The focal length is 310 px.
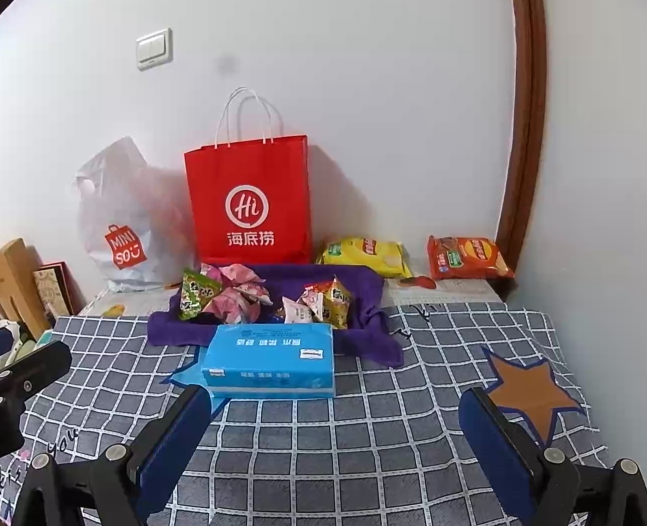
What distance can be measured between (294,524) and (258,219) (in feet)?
1.61

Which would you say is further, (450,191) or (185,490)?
(450,191)

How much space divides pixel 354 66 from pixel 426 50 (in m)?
0.15

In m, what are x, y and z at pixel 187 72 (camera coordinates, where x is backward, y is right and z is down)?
(-0.515, -0.285, -0.410)

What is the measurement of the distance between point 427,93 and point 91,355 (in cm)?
80.1

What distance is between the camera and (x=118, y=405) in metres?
0.32

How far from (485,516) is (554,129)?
67.3 cm

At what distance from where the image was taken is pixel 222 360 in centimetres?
33.3

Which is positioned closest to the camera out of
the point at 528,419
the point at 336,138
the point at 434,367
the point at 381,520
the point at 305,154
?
the point at 381,520

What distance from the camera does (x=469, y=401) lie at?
9.4cm

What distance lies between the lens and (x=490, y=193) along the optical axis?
640mm

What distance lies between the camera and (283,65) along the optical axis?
0.52 meters

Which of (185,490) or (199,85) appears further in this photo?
(199,85)

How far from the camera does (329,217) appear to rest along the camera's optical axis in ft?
2.23

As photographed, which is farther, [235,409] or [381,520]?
[235,409]

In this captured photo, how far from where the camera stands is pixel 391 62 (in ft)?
1.69

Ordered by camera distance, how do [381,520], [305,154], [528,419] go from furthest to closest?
[305,154] > [528,419] > [381,520]

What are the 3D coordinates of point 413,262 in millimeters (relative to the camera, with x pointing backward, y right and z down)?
(-694, 207, -4)

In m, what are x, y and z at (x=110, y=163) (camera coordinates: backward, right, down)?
(-0.446, -0.387, -0.195)

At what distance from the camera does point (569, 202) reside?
1.458 ft

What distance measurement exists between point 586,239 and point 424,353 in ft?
1.22

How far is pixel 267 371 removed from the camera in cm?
32.3

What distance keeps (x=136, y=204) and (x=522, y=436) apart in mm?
625
